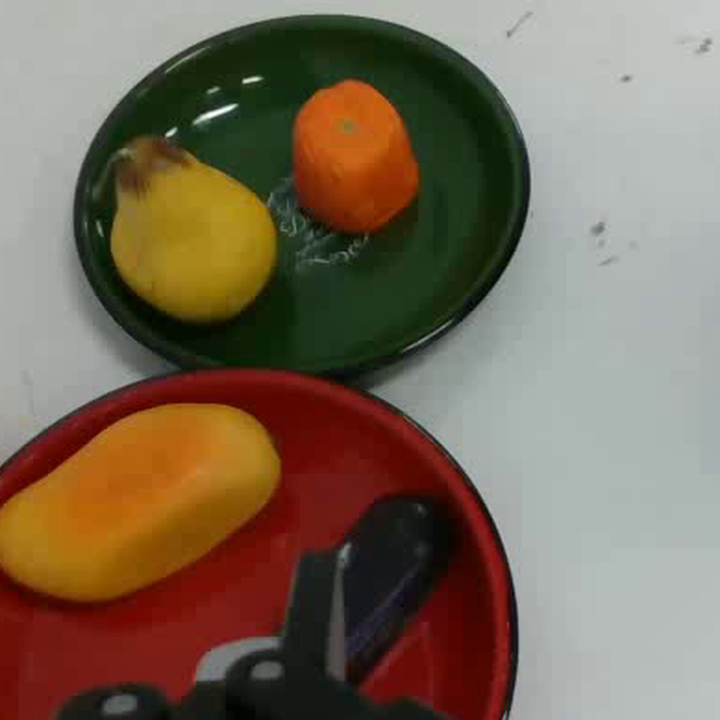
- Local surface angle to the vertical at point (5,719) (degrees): 62
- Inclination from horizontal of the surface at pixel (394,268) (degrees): 2
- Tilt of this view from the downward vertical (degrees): 32
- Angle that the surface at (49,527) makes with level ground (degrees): 10
